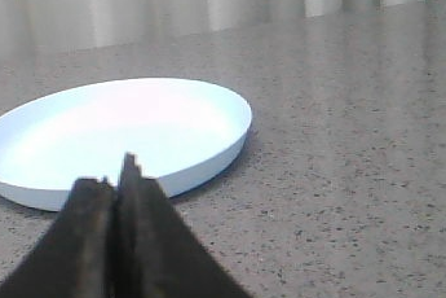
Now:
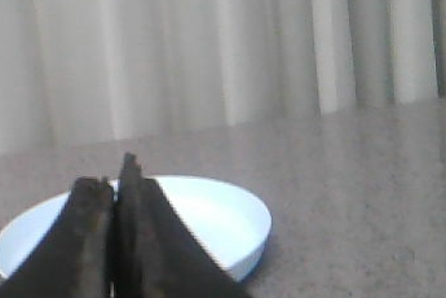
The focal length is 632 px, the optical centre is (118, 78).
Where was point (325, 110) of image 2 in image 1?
[310, 15]
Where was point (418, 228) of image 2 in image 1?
[399, 120]
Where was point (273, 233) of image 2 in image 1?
[254, 128]
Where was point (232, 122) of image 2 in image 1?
[215, 28]
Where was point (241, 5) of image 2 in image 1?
out of view
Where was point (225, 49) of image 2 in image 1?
out of view
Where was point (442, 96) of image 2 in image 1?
out of view
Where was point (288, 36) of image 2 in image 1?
out of view
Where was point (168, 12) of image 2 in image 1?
out of view
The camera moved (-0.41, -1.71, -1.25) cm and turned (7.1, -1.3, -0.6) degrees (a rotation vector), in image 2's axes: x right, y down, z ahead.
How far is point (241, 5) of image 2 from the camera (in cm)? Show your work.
Match in image 1: out of view, so can't triangulate
Depth by eye ~ 70.7 cm
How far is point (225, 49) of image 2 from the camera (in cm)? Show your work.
Match in image 1: out of view, so can't triangulate
Depth by eye ~ 72.2 cm
